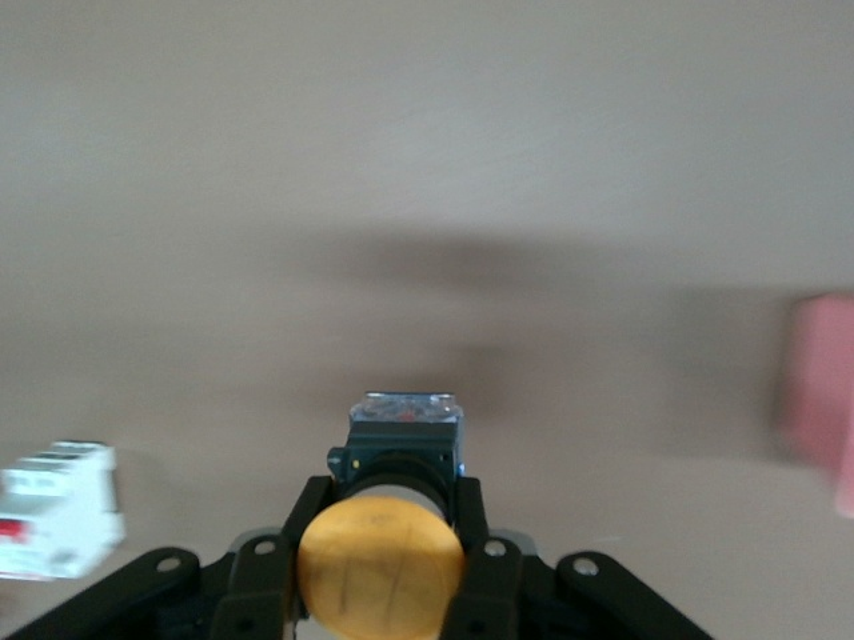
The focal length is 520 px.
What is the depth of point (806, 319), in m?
0.303
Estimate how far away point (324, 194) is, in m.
0.306
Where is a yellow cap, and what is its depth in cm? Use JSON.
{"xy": [379, 562], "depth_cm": 11.1}
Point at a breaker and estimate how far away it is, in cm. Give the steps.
Pixel: (52, 527)
Edges: (62, 442), (62, 578)
Size in pixels = 578 − 442 = 136 px
Real size ≈ 8.6 cm
Depth = focal length × real size / size in pixels = 520 × 8.6 / 136 = 32.9 cm
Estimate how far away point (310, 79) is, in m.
0.292
